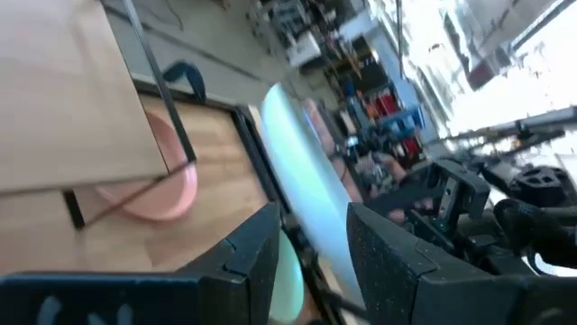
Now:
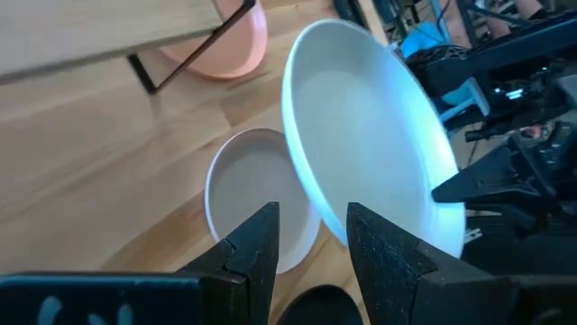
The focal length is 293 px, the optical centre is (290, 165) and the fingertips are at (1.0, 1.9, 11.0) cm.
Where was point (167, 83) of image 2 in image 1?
[97, 221]
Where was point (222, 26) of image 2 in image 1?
[167, 175]
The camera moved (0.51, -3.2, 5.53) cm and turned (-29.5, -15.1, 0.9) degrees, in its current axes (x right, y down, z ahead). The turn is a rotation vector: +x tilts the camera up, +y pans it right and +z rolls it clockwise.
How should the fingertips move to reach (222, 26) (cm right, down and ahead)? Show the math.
In image 1: (167, 175)
Lens distortion: small
Corrected for the turn = (167, 175) rotated by (29.5, 15.1, -0.9) degrees = (242, 18)
Disparity in x = 242 − 222 = 20 px
Pixels from centre = 242 − 290 = -48 px
Depth = (focal length × move right − pixels from centre × move ahead) / disparity = (293 × 0.51 − (-48) × 5.53) / 20 = (149.43 − (-265.44)) / 20 = 414.87 / 20 = 20.7 cm
Right of the camera = (x − centre x) × depth / focal length = (222 − 290) × 20.7 / 293 = -4.8 cm
Down from the camera = (y − centre y) × depth / focal length = (26 − 165) × 20.7 / 293 = -9.8 cm
From the fingertips = (right, down, depth) − fingertips = (-4.8, -9.8, 20.7) − (1.0, 1.9, 11.0) = (-5.8, -11.7, 9.7) cm
Is that point where the fingertips would close? no
